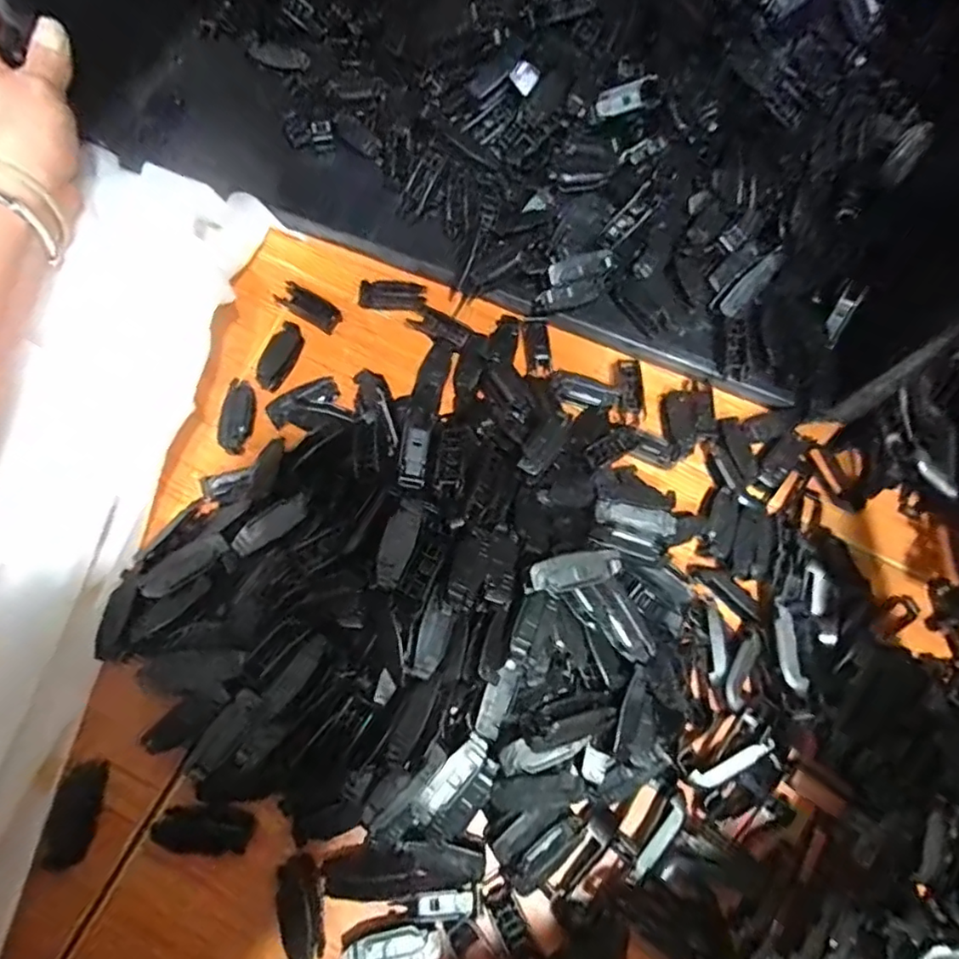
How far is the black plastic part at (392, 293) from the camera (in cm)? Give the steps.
Endpoints: (358, 295), (425, 295)
Actual size ≈ 5.0 cm
Apparent size = 425 − 358 = 67 px
Focal length ≈ 580 px
Distance from the camera = focal length × actual size ÷ apparent size = 580 × 5.0 ÷ 67 = 43.3 cm
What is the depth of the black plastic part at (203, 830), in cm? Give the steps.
Endpoints: (150, 827), (254, 832)
Actual size ≈ 5.5 cm
Apparent size = √((254 − 150)² + (832 − 827)²) = 104 px
Distance from the camera = focal length × actual size ÷ apparent size = 580 × 5.5 ÷ 104 = 30.7 cm
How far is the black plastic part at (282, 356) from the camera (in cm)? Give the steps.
Endpoints: (298, 325), (262, 388)
Actual size ≈ 5.1 cm
Apparent size = √((298 − 262)² + (388 − 325)²) = 73 px
Distance from the camera = focal length × actual size ÷ apparent size = 580 × 5.1 ÷ 73 = 40.5 cm
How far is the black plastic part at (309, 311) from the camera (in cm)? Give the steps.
Endpoints: (285, 286), (342, 320)
Actual size ≈ 4.8 cm
Apparent size = √((342 − 285)² + (320 − 286)²) = 66 px
Distance from the camera = focal length × actual size ÷ apparent size = 580 × 4.8 ÷ 66 = 42.2 cm
